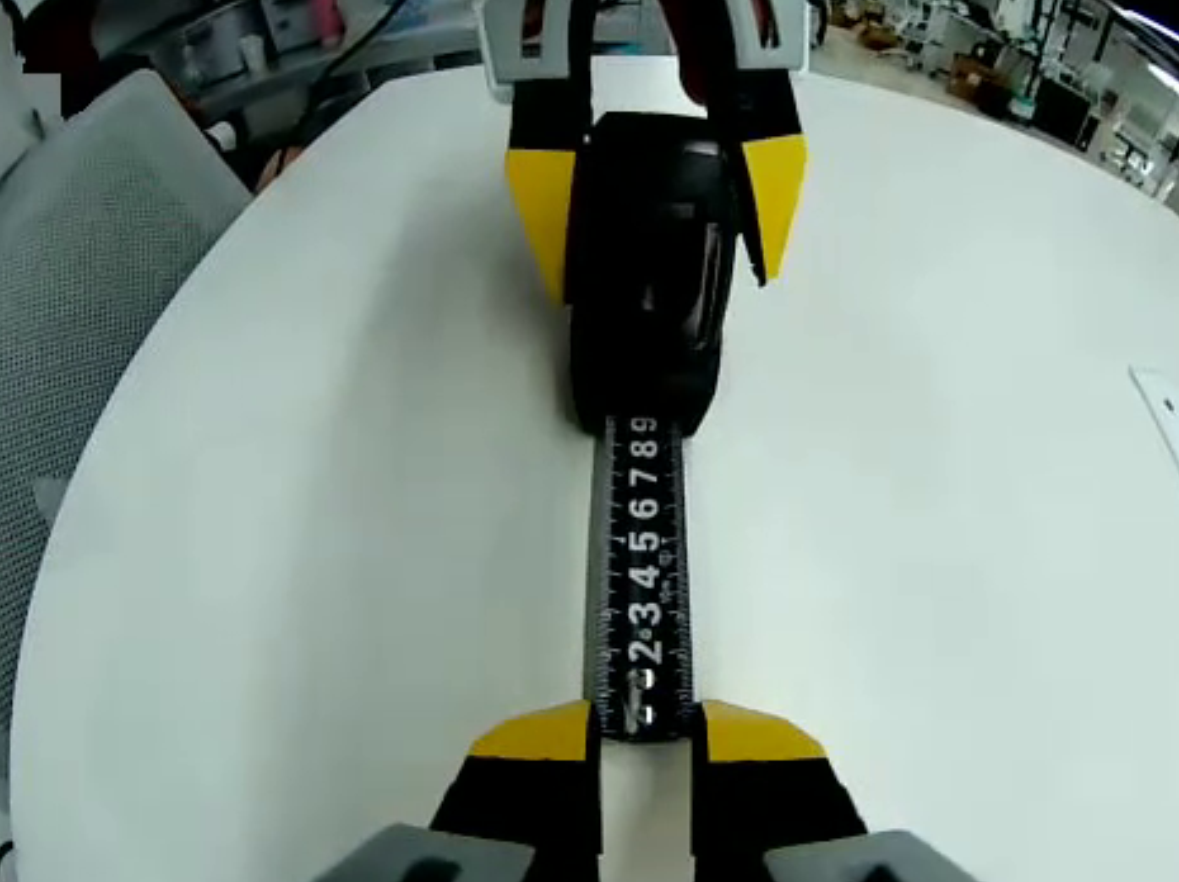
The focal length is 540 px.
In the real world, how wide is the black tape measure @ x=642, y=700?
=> Approx. 1.0 in
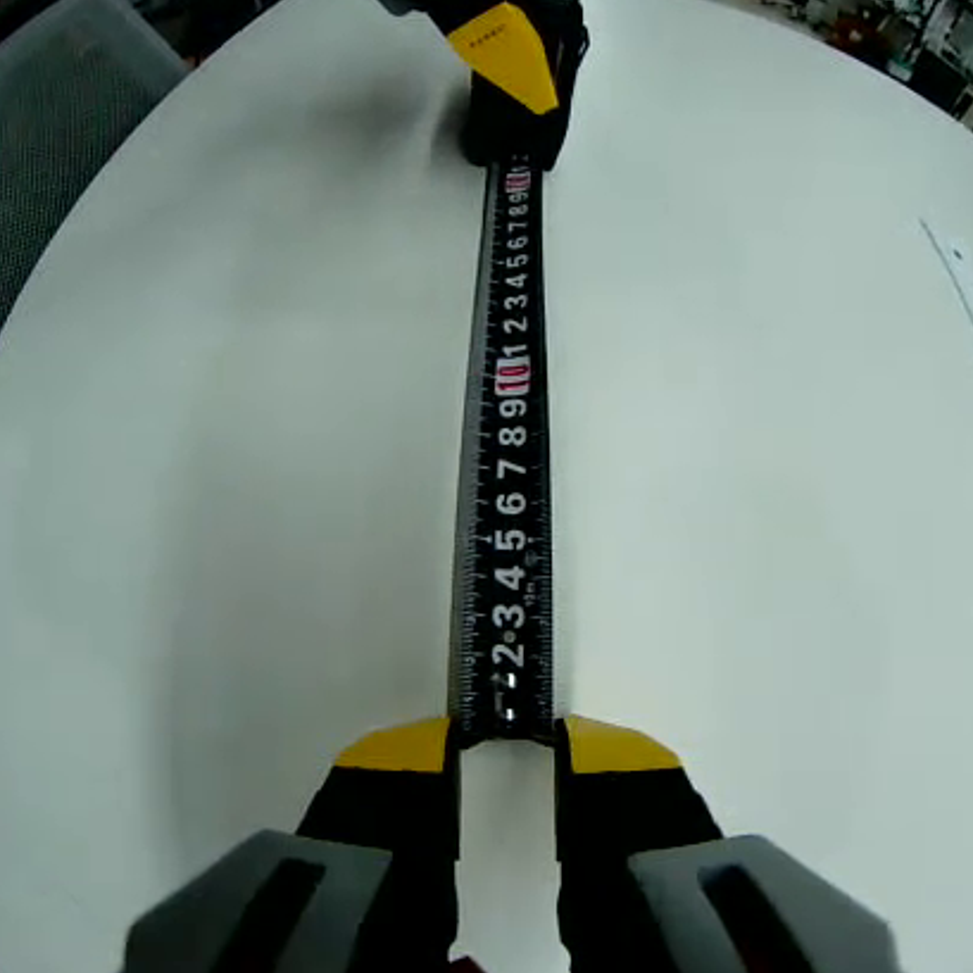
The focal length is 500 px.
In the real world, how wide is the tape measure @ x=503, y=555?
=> Approx. 0.9 in
